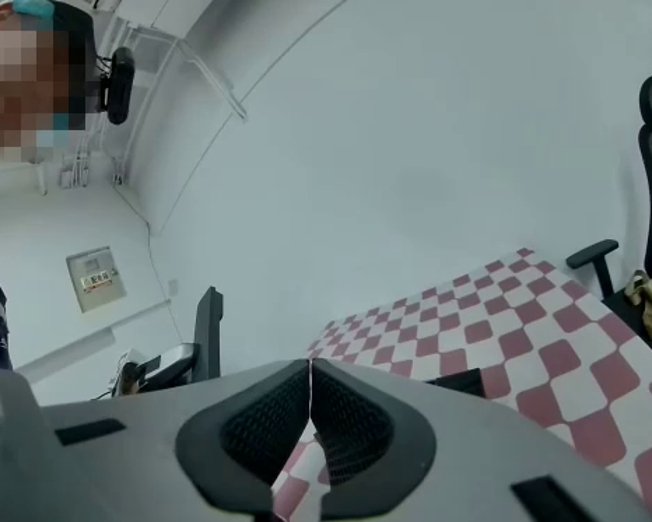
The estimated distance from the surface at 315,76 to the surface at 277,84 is 22.2 centimeters.
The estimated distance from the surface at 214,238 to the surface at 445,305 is 141.4 centimeters.
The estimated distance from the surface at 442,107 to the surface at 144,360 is 109.8 centimeters.
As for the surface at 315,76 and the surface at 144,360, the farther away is the surface at 315,76.
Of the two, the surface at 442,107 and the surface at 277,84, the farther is the surface at 277,84.
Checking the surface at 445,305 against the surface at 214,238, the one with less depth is the surface at 445,305.
